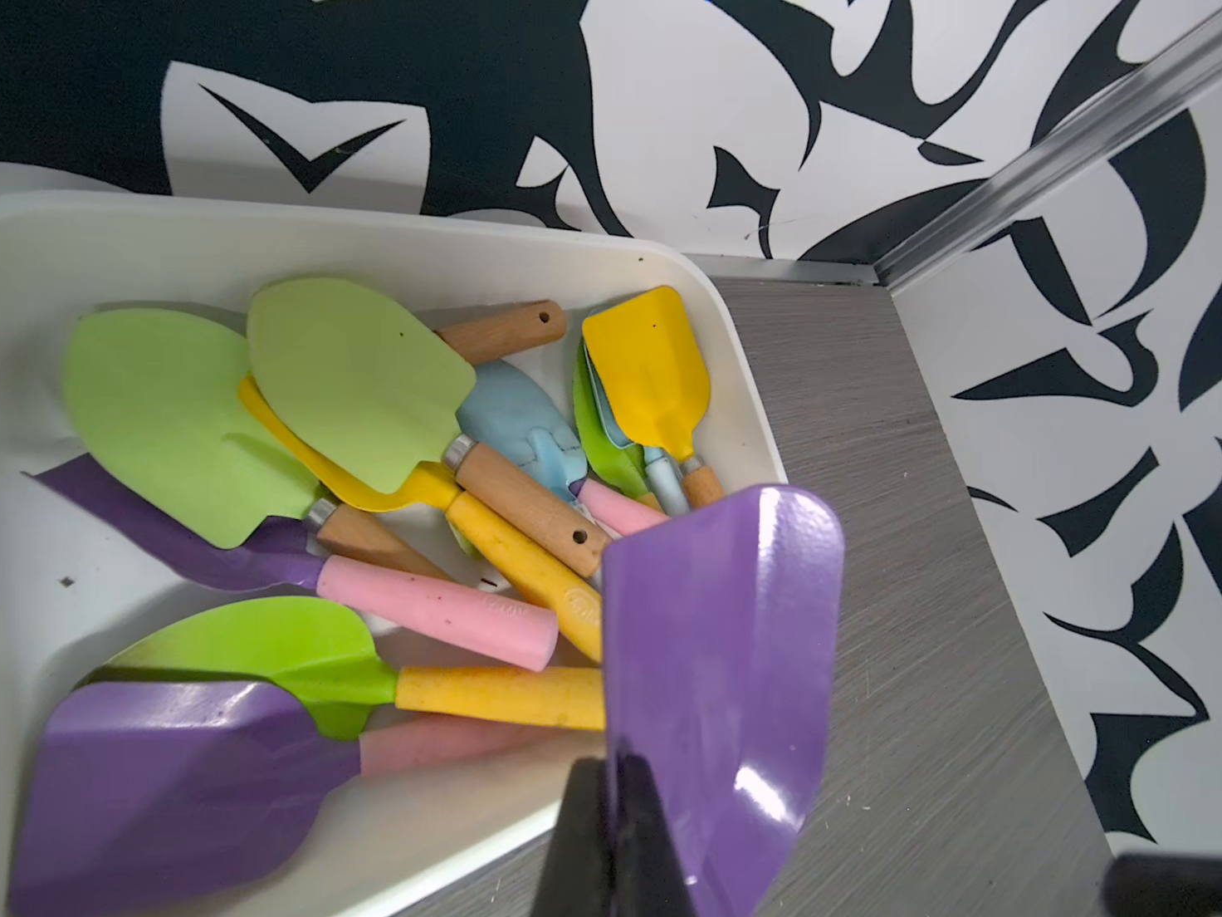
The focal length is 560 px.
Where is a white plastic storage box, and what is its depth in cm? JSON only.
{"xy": [7, 593], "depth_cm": 19.2}
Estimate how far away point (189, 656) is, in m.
0.213
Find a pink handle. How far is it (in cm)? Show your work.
Location: (505, 628)
Opposite edges: (318, 576), (555, 644)
Size in pixels = sqrt((555 - 318)**2 + (644 - 576)**2) = 247 px
True size ~ 10.0 cm
Depth = focal length * true size / size in pixels = 560 * 10.0 / 247 = 22.7 cm
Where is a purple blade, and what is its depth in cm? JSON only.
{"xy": [183, 777], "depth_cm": 20.1}
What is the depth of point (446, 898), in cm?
25.1
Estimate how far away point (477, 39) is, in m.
0.270
